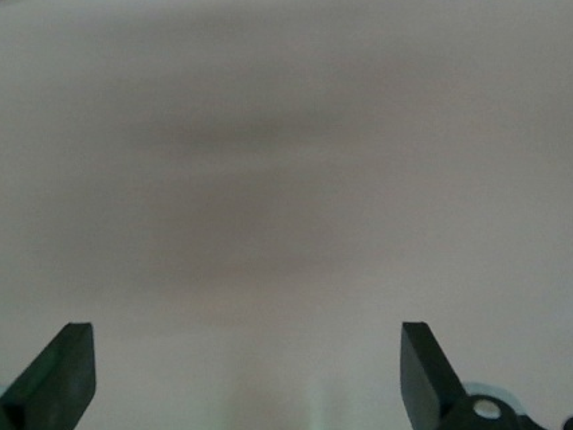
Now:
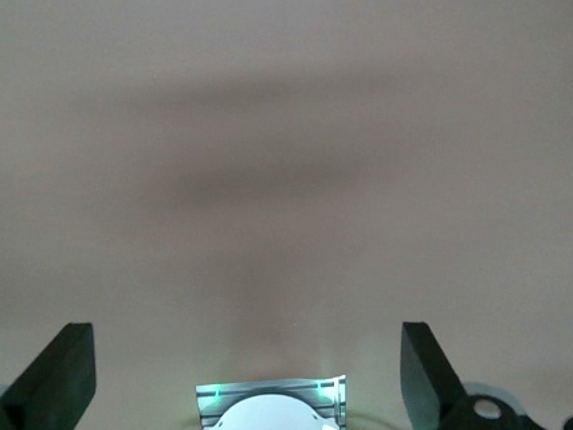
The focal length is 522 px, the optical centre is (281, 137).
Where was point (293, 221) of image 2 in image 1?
[286, 307]
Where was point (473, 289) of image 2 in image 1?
[459, 360]
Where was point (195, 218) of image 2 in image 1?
[189, 309]
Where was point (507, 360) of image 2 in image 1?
hidden
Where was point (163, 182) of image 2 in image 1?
[156, 277]
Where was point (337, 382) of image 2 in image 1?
out of view
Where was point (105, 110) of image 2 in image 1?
[96, 214]
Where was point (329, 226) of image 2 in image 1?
[321, 311]
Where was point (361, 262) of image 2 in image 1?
[352, 341]
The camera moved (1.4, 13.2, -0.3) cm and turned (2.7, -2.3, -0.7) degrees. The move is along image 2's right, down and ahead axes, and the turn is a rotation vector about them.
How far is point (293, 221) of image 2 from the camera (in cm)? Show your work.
Match in image 1: (286, 307)
Lens distortion: small
Corrected for the turn = (286, 307) rotated by (-2.7, 2.3, 0.7) degrees = (305, 335)
Disparity in y = 335 − 221 = 114 px
Pixels from centre = 335 − 137 = 198 px
Depth = (focal length × move down − pixels from centre × move ahead) / disparity = (522 × 13.2 − 198 × (-0.3)) / 114 = (6890.4 − (-59.4)) / 114 = 6949.8 / 114 = 61.0 cm
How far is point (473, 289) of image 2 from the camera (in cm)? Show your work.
Match in image 1: (459, 360)
Lens distortion: small
Corrected for the turn = (459, 360) rotated by (-2.7, 2.3, 0.7) degrees = (484, 396)
Disparity in y = 396 − 289 = 107 px
Pixels from centre = 396 − 137 = 259 px
Depth = (focal length × move down − pixels from centre × move ahead) / disparity = (522 × 13.2 − 259 × (-0.3)) / 107 = (6890.4 − (-77.7)) / 107 = 6968.1 / 107 = 65.1 cm
